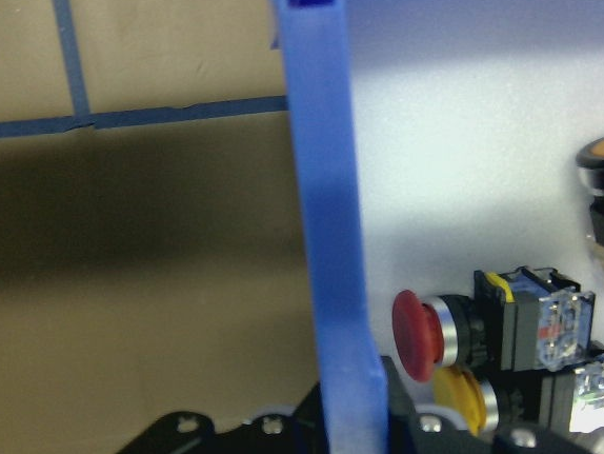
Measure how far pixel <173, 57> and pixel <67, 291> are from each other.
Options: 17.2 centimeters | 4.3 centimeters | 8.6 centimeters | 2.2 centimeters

17.2 centimeters

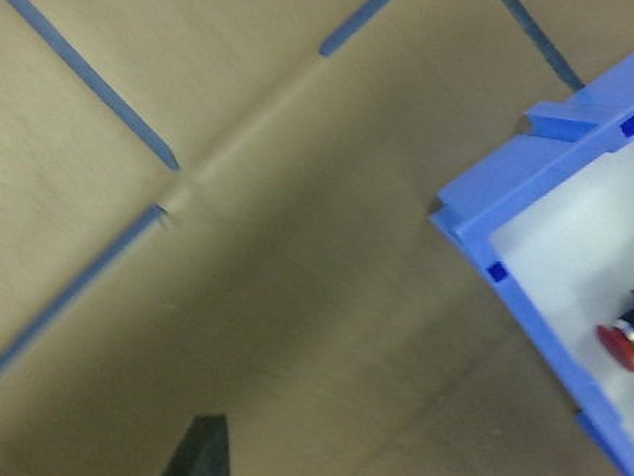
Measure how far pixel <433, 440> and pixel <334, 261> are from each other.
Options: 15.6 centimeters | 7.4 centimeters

15.6 centimeters

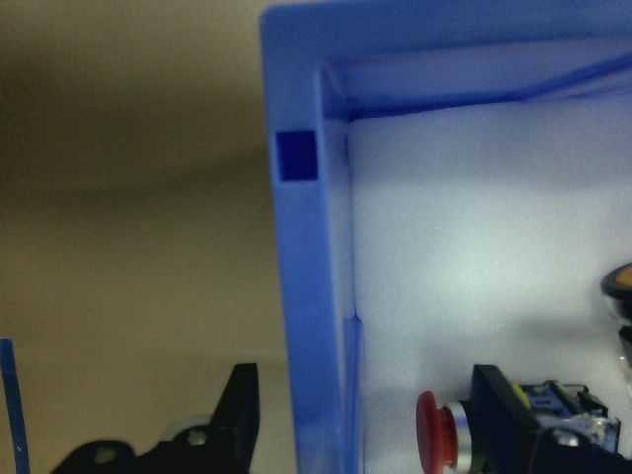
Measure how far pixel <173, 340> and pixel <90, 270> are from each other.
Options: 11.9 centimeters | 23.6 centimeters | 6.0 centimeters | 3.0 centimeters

6.0 centimeters

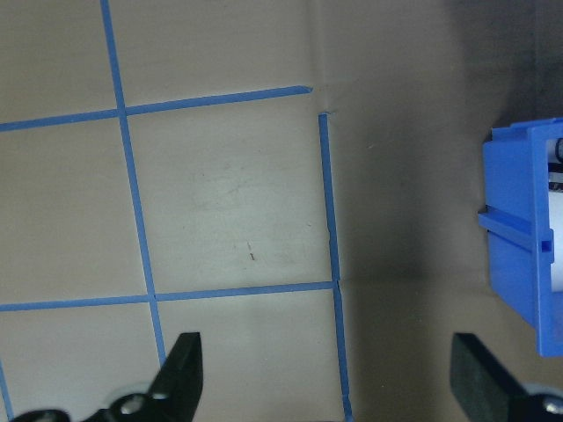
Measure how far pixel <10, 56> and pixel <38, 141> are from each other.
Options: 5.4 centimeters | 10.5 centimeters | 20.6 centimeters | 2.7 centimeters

10.5 centimeters

